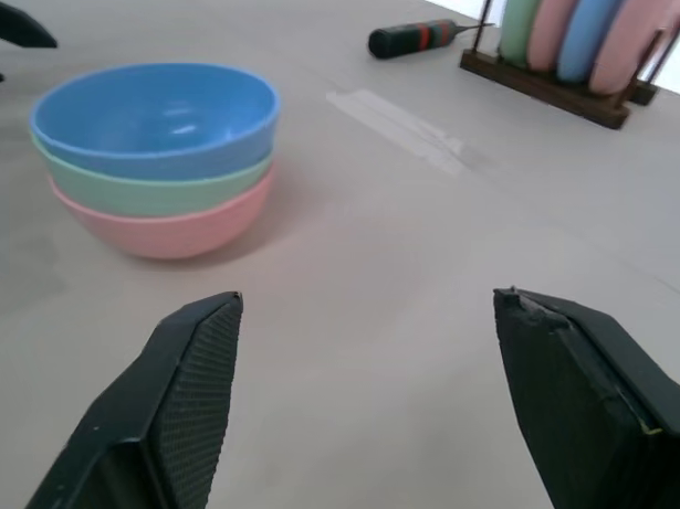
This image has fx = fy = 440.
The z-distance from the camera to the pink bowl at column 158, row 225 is 9 inches.
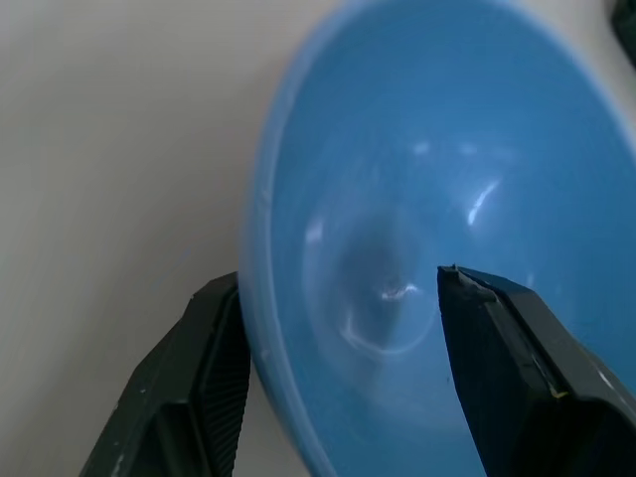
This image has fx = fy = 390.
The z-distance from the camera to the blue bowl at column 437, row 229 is 5 inches.
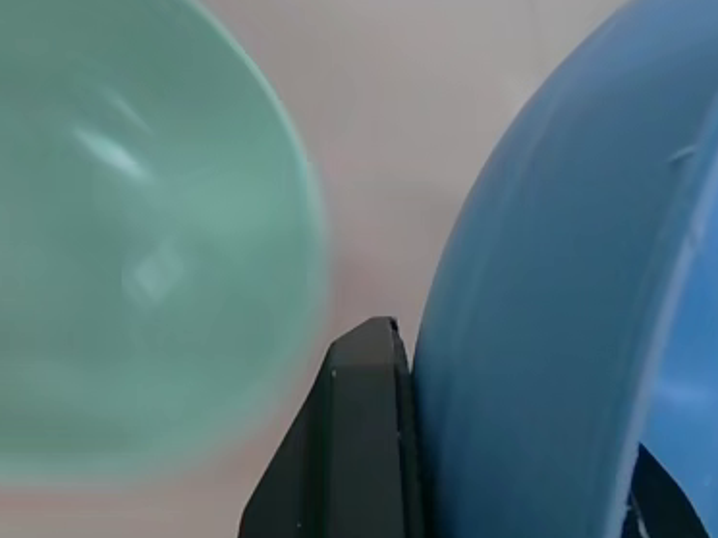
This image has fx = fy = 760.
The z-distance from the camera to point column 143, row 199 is 9 inches.
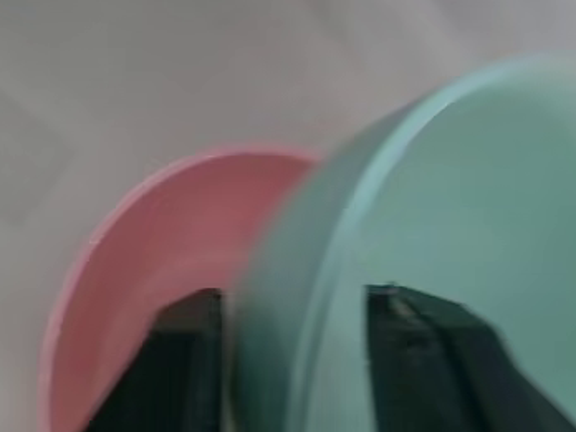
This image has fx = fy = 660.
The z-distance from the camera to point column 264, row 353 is 3 inches.
